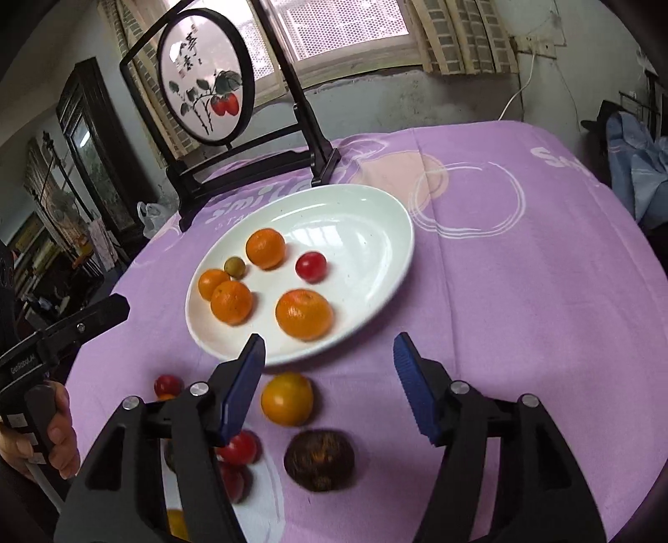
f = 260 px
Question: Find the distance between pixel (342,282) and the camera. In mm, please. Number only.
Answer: 241

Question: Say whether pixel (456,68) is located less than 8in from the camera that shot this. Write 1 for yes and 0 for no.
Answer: 0

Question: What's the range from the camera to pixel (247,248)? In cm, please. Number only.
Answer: 27.9

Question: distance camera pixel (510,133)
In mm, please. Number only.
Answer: 320

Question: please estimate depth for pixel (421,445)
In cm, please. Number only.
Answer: 12.7

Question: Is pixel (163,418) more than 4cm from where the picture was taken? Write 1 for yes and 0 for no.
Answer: 1

